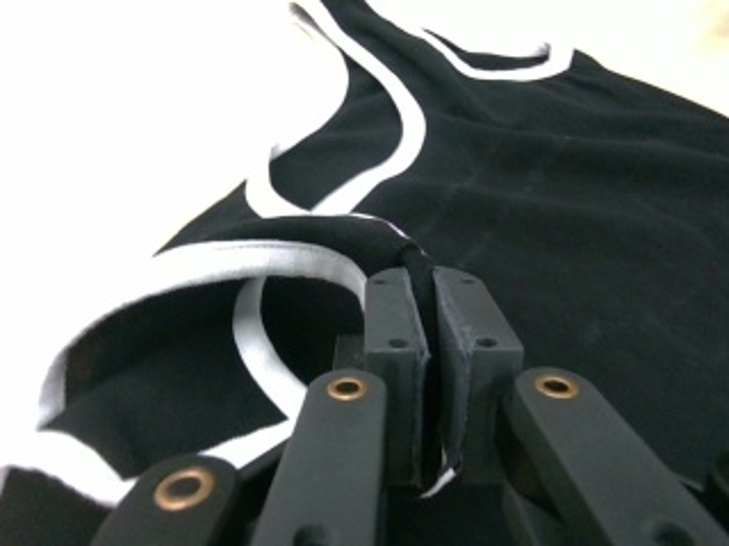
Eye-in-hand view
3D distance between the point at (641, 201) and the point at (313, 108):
17.0 cm.
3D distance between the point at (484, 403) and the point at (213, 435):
9.9 cm.
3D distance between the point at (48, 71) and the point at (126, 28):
6.0 cm.
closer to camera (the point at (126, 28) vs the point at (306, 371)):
The point at (306, 371).
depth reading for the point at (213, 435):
14.8 cm.
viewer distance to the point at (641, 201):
21.6 cm.
